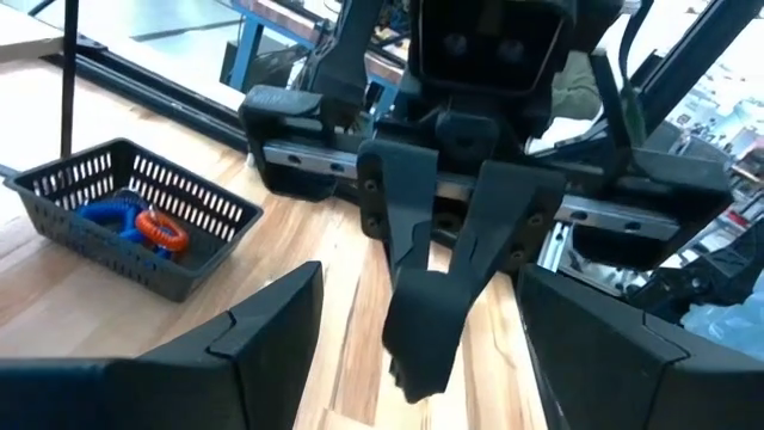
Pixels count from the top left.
the orange coil at [155, 222] lateral displacement	Left 8.5 inches.
